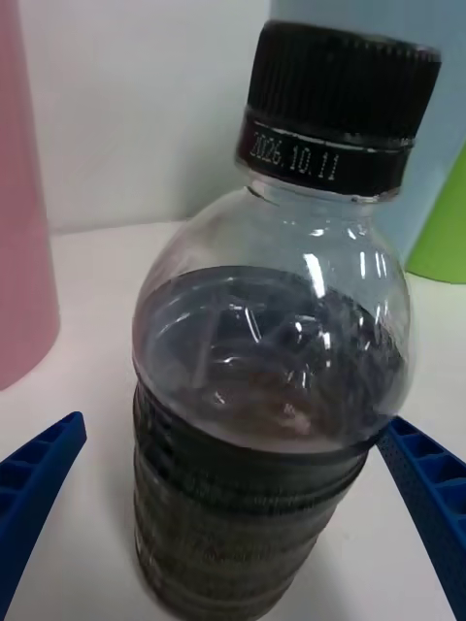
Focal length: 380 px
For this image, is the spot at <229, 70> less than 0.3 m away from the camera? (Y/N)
N
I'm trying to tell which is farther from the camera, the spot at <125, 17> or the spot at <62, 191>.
spot at <62, 191>
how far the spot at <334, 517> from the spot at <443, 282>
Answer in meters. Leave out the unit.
0.307
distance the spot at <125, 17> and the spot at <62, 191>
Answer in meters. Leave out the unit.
0.153
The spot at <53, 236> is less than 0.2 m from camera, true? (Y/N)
N
